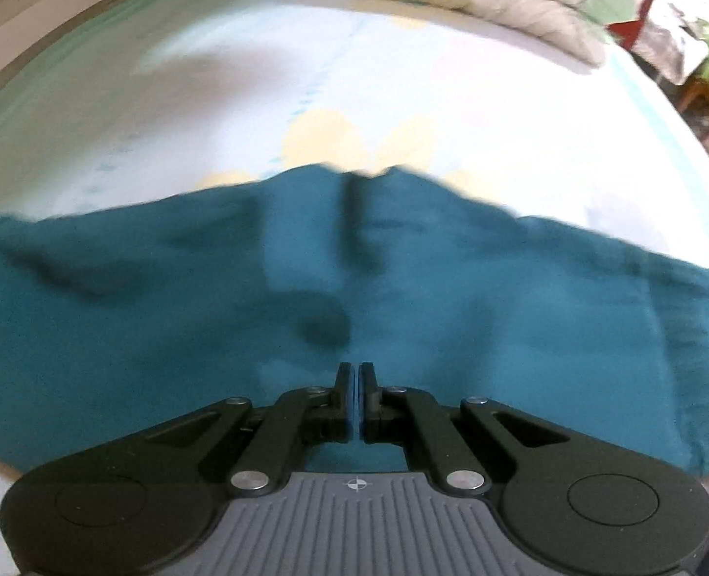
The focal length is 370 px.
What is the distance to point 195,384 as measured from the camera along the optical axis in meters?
0.18

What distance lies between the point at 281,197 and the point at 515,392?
19.7cm

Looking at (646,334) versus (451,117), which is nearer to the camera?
(646,334)

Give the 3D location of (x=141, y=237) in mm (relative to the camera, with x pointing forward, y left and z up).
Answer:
(217, 144, 35)

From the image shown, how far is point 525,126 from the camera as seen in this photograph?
34.7cm

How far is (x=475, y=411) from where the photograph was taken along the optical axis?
0.09 m

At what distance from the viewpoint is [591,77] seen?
1.616 feet

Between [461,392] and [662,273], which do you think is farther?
[662,273]

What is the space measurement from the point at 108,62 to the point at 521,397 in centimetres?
63.1

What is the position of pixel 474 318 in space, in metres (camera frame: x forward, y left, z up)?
(0.221, -0.075, -0.019)

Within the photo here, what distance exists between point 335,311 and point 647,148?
0.53 meters

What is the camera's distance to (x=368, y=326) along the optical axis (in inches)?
8.37

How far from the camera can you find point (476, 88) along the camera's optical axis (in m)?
0.38

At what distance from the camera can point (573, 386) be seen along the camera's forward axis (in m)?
0.20

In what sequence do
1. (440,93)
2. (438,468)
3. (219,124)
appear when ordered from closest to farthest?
(438,468)
(219,124)
(440,93)

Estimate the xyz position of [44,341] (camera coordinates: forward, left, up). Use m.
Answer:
(0.170, 0.197, -0.034)

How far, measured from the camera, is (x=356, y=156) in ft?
0.95

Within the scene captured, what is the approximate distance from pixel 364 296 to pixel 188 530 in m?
0.18

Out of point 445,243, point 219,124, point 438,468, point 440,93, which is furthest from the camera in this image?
point 440,93

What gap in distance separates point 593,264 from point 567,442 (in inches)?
9.64

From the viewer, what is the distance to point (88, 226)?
21.2 cm

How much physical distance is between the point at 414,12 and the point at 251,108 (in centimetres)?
45.2

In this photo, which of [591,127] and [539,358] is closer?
[539,358]
